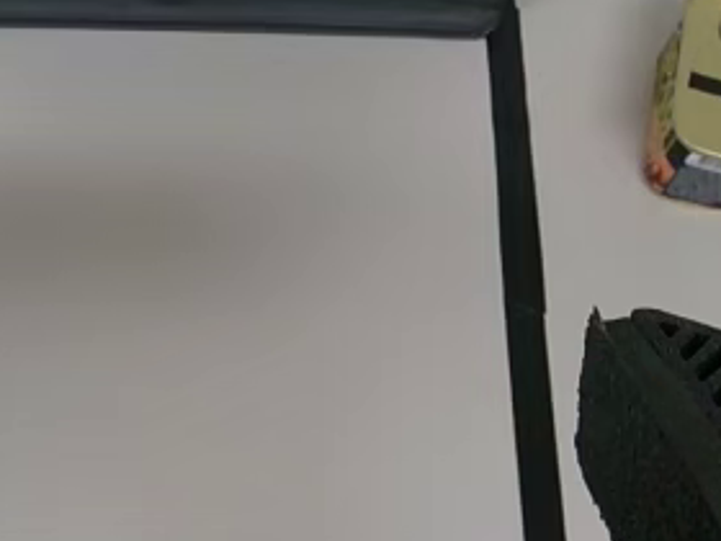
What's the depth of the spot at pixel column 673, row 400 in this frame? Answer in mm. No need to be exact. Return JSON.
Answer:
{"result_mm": 95}
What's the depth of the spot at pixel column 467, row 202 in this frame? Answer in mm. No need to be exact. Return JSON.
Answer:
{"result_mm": 501}
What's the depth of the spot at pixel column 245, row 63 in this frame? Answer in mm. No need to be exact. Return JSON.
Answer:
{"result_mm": 528}
